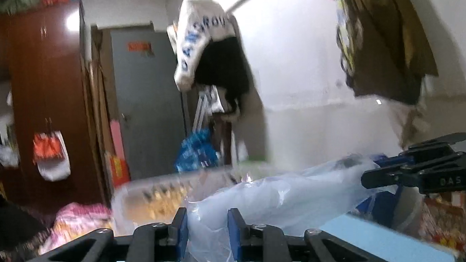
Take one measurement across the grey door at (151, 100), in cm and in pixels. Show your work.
Real span ≈ 73.9 cm
Endpoints: (116, 105), (181, 97)
Apparent span = √((181 − 116)² + (105 − 97)²) = 65 px
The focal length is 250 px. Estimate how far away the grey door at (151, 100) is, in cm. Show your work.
Depth = focal length × real span ÷ apparent span = 250 × 73.9 ÷ 65 = 284.2 cm
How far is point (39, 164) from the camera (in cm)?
198.6
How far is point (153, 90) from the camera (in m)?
2.668
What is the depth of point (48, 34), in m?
1.863
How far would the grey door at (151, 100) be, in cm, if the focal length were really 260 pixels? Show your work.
Depth = focal length × real span ÷ apparent span = 260 × 73.9 ÷ 65 = 295.6 cm
